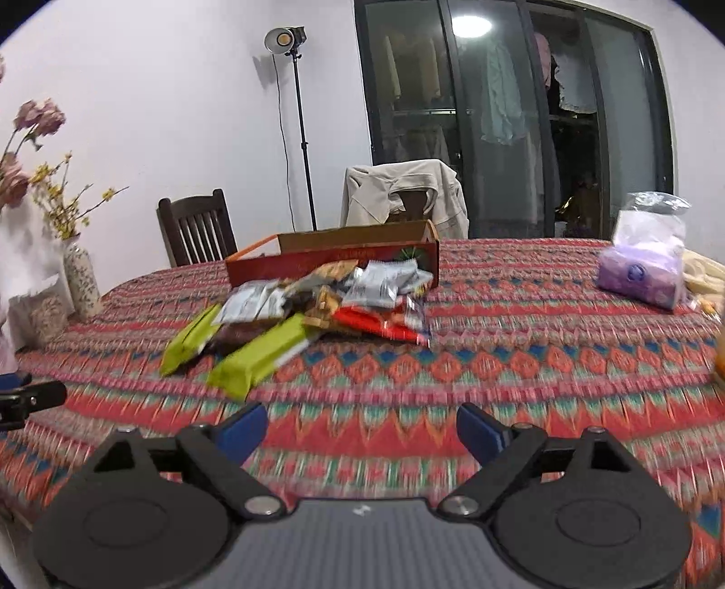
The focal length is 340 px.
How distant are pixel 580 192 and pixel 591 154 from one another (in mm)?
605

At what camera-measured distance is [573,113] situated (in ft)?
6.733

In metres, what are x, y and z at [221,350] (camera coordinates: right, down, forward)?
(-0.160, 0.026, 0.354)

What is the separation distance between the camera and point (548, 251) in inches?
24.21

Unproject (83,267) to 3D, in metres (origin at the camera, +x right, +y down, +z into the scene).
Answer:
(-0.603, -0.128, 0.527)

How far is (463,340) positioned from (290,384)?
16.8 cm

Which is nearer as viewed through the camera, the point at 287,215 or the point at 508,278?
the point at 508,278

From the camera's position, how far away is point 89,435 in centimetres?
22.0

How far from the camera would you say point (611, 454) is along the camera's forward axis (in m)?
0.068

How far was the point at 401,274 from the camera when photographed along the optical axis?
370mm

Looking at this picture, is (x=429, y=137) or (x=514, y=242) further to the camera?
(x=429, y=137)

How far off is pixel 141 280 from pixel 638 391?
1066 mm

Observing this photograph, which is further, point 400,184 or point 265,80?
point 265,80

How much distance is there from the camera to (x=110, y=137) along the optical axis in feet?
2.154

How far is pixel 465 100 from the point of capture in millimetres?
1701

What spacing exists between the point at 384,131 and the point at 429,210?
1043 millimetres

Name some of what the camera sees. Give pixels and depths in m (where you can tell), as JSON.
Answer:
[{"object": "tablecloth", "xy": [498, 362], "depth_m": 0.275}, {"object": "box", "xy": [335, 258]}]

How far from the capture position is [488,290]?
17.20 inches
